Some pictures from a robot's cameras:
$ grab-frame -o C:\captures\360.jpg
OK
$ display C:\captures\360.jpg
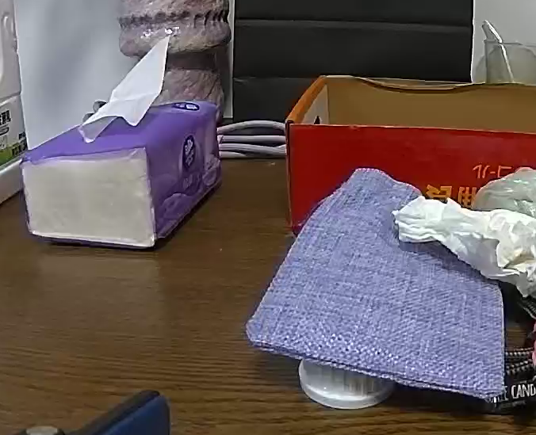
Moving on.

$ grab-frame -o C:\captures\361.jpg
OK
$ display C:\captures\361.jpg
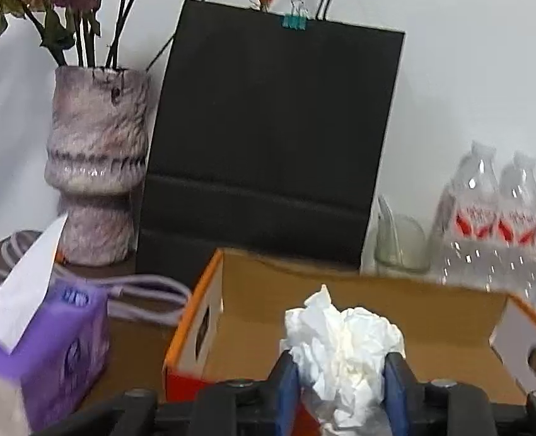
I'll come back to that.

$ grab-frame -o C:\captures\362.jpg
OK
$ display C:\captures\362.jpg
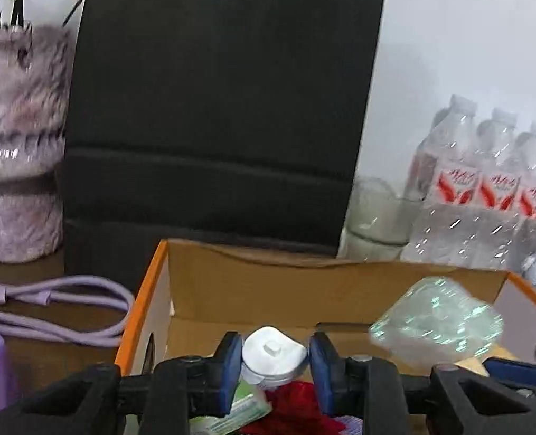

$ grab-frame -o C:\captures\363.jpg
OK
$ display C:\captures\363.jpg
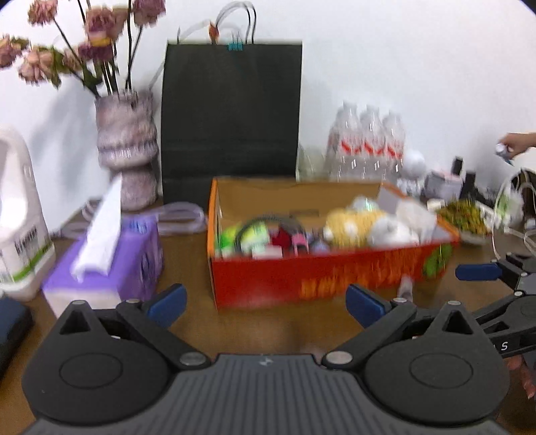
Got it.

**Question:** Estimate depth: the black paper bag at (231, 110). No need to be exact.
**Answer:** 41 centimeters

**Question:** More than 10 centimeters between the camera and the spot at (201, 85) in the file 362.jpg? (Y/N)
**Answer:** Y

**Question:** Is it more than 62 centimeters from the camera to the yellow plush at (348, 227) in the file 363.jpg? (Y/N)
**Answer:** N

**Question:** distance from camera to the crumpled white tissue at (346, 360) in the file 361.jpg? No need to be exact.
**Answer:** 13 centimeters

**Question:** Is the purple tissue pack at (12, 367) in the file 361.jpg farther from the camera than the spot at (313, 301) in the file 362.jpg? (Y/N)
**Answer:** N

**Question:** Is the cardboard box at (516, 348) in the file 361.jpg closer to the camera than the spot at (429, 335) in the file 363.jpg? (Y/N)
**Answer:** N

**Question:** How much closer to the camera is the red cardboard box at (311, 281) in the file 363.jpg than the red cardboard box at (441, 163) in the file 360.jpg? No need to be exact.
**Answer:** 11 centimeters

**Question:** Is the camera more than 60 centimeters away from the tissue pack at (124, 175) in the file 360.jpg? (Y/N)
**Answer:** N

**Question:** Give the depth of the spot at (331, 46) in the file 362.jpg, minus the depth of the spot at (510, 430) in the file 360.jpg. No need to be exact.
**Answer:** 10 centimeters

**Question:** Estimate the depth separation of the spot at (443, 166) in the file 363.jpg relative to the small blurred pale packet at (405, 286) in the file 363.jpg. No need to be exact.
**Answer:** 36 centimeters

